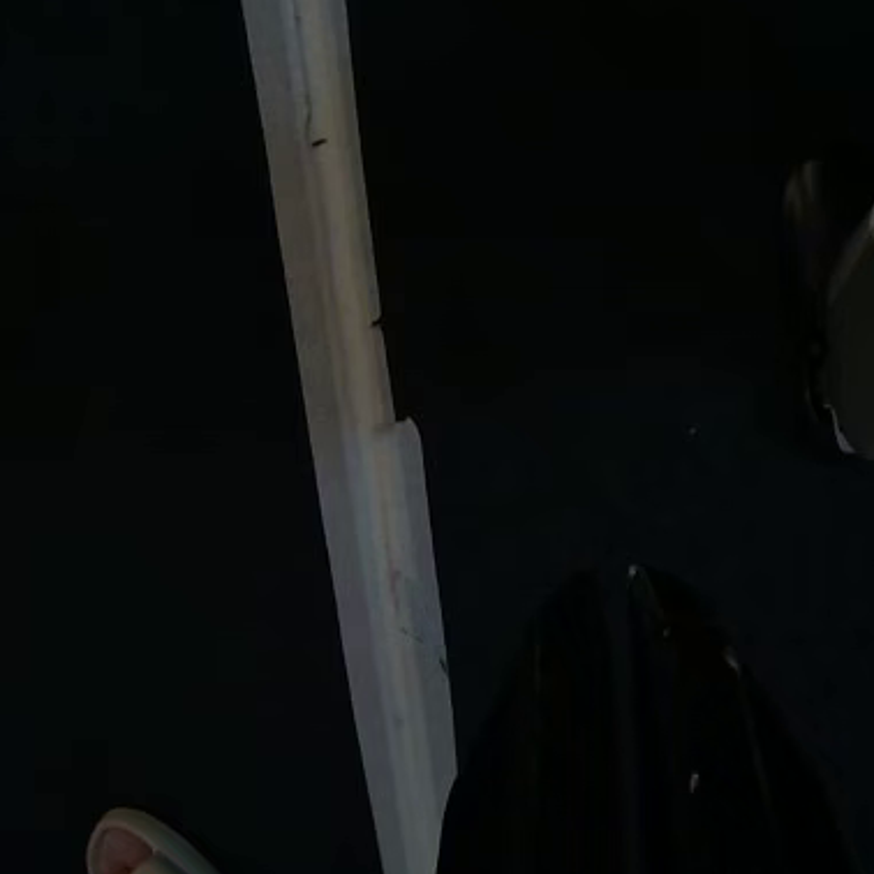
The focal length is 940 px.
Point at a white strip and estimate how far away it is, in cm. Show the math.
Location: (371, 472)
Edges: (313, 446), (414, 430)
Size in the image = sqrt((414 - 313)^2 + (446 - 430)^2) = 102 px
True size: about 7.4 cm
Distance = focal length * true size / size in the image = 940 * 7.4 / 102 = 68.2 cm
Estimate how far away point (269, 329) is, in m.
0.62
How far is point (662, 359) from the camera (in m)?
0.59
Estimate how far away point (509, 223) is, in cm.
57.3
